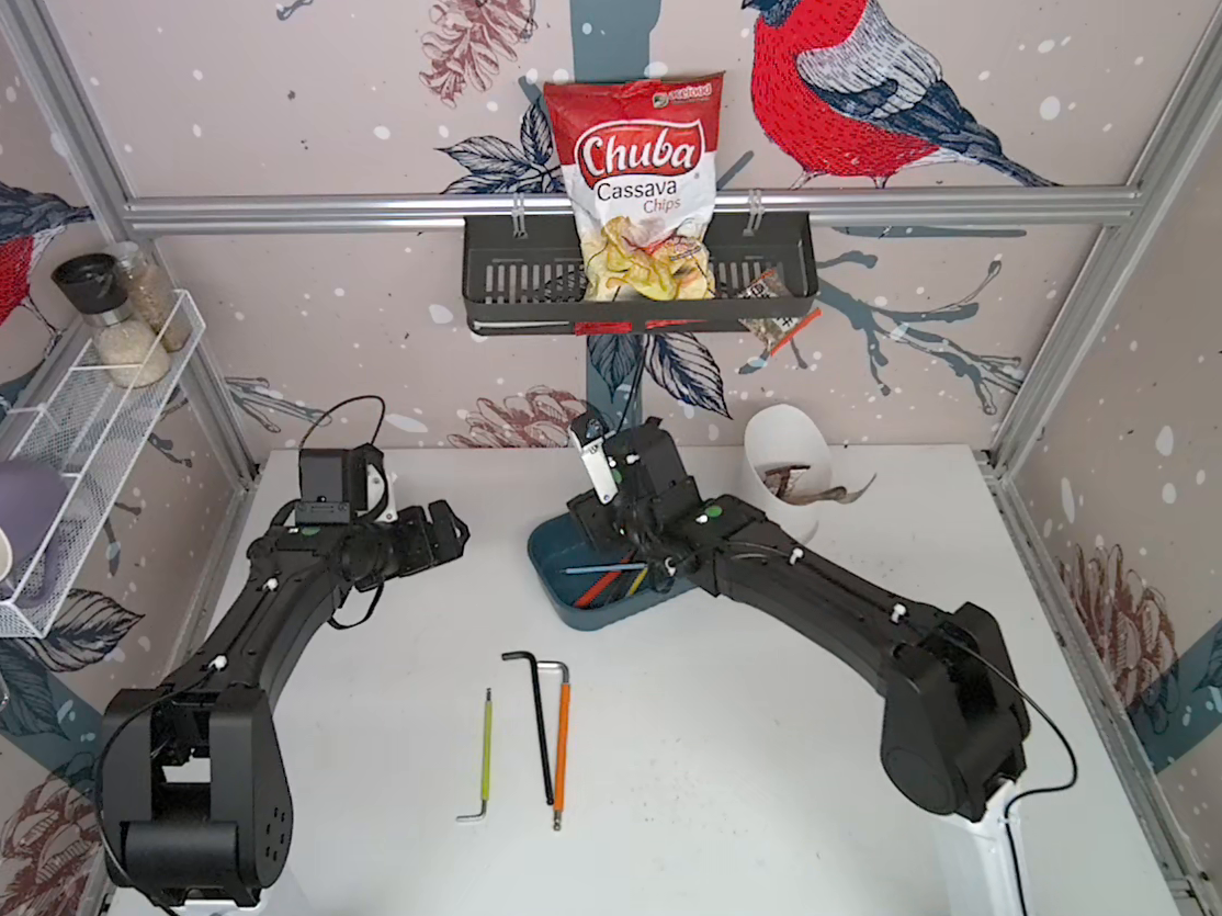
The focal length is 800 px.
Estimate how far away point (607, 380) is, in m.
1.19
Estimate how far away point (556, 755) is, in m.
0.93
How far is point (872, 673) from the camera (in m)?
0.57
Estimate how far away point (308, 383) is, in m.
1.19
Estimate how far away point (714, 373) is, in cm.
119.6
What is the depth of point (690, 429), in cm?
125.2
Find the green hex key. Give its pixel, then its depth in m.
(489, 712), 0.964 m
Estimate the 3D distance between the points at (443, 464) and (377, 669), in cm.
38.0
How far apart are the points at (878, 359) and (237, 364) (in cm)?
93.5
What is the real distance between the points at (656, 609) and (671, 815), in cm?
27.2
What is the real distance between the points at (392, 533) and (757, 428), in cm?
50.1
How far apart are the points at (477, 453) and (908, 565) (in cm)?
66.8
